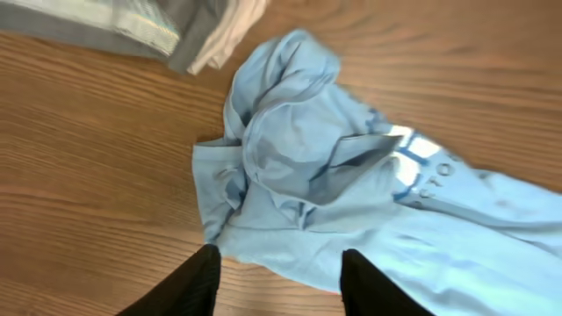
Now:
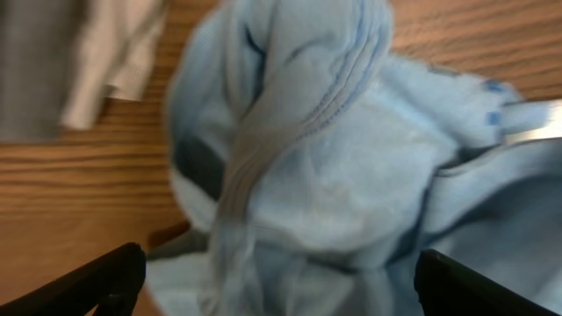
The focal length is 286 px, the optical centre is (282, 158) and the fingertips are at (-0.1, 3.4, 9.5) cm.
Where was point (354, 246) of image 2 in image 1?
[298, 159]
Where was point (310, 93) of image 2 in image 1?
[297, 88]
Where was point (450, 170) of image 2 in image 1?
[345, 139]
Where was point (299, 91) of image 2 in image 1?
[295, 87]
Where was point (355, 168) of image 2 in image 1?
[308, 125]
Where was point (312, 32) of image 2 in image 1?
[306, 65]
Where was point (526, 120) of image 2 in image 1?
[382, 129]
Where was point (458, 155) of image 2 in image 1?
[351, 135]
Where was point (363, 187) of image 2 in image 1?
[309, 134]
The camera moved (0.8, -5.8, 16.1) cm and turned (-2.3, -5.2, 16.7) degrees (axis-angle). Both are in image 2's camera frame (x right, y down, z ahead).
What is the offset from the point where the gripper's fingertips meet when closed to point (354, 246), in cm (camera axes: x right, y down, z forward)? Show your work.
Match in image 1: (298, 159)
Lens distortion: small
Without the rotation = (298, 159) rotated by (2.3, 5.2, -16.7) degrees = (322, 139)
Disparity in y = 139 − 246 = -107 px
Pixels from centre = 139 − 158 = -19 px
Depth = (focal length × move down − pixels from centre × move ahead) / disparity = (286 × (-5.8) − (-19) × 16.1) / (-107) = (-1658.8 − (-305.9)) / (-107) = -1352.9 / (-107) = 12.6 cm
Right of the camera = (x − centre x) × depth / focal length = (354 − 282) × 12.6 / 286 = 3.2 cm
Down from the camera = (y − centre y) × depth / focal length = (246 − 158) × 12.6 / 286 = 3.9 cm
Offset = (right, down, depth) − fingertips = (3.2, 3.9, 12.6) − (-0.1, 3.4, 9.5) = (3.3, 0.5, 3.1) cm
Between the fingers? no
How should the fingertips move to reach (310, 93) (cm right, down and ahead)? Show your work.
Match in image 1: (297, 88)
Lens distortion: small
Without the rotation = (297, 88) rotated by (2.3, 5.2, -16.7) degrees = (300, 70)
Disparity in y = 70 − 93 = -23 px
Pixels from centre = 70 − 158 = -88 px
Depth = (focal length × move down − pixels from centre × move ahead) / disparity = (286 × (-5.8) − (-88) × 16.1) / (-23) = (-1658.8 − (-1416.8)) / (-23) = -242 / (-23) = 10.5 cm
Right of the camera = (x − centre x) × depth / focal length = (310 − 282) × 10.5 / 286 = 1.0 cm
Down from the camera = (y − centre y) × depth / focal length = (93 − 158) × 10.5 / 286 = -2.4 cm
Offset = (right, down, depth) − fingertips = (1.0, -2.4, 10.5) − (-0.1, 3.4, 9.5) = (1.1, -5.8, 1.0) cm
Between the fingers? no
